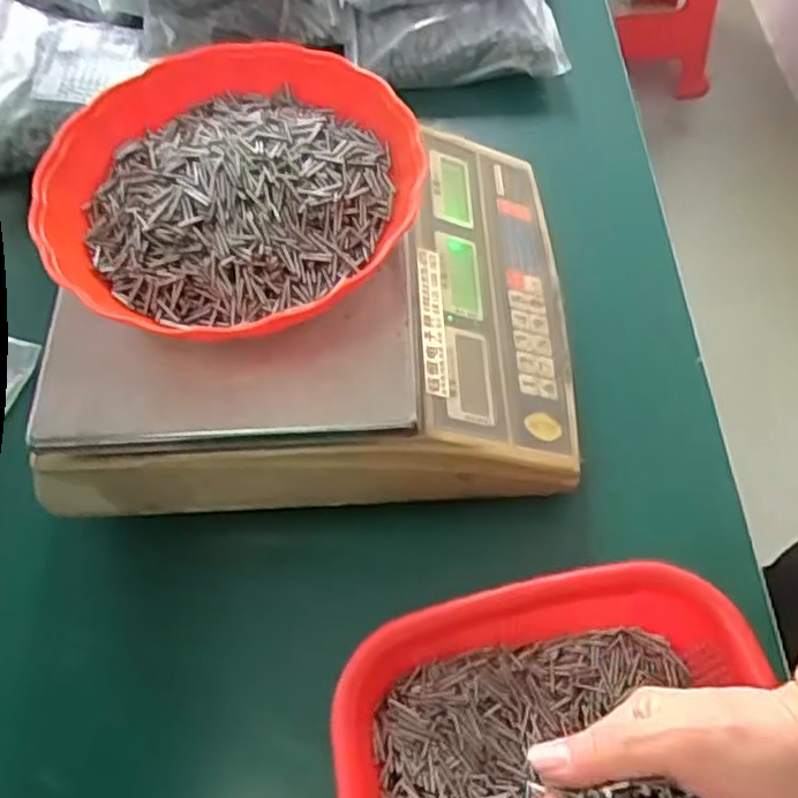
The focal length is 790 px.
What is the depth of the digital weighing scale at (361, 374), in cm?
50.0
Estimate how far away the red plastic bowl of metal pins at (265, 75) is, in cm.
46.0
